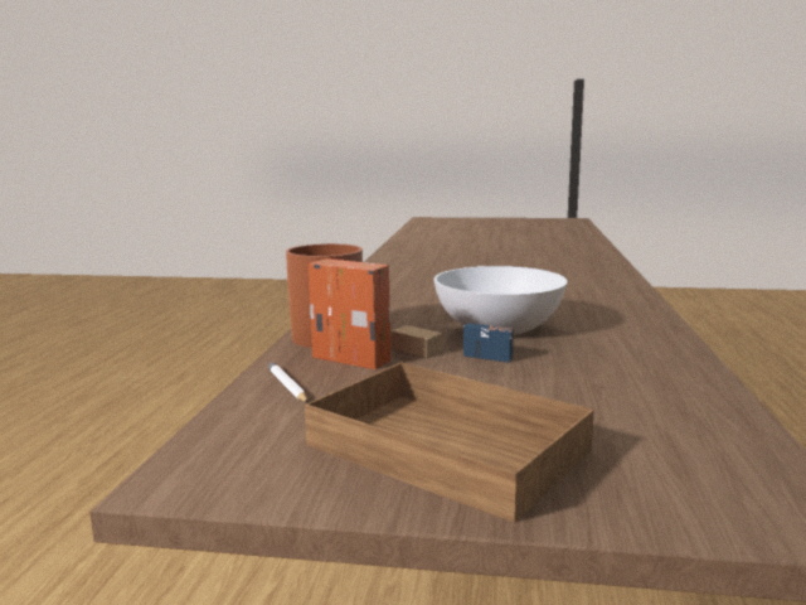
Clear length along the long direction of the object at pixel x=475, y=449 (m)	0.21 metres
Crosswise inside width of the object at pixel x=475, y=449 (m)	0.14 metres
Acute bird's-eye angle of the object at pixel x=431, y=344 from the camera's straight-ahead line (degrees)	50°
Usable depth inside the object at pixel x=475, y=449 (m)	0.04 metres
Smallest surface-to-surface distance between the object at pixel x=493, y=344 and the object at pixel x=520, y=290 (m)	0.04 metres
